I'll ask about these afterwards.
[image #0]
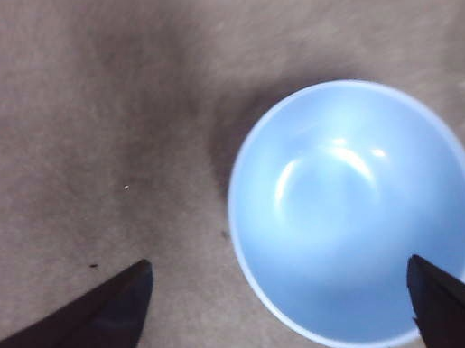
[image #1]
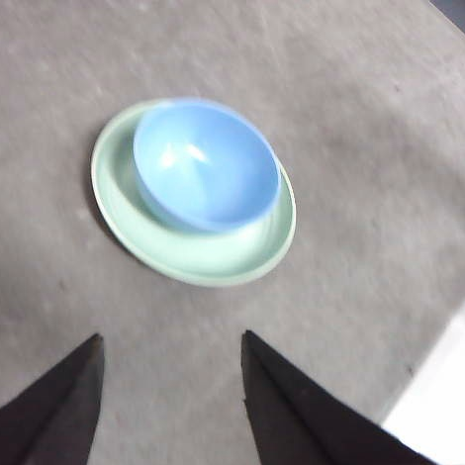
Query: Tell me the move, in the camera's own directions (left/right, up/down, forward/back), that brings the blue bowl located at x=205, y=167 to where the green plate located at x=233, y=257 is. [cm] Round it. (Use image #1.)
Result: right 2cm / down 9cm / back 3cm
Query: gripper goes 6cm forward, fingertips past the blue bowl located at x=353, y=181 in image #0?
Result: no
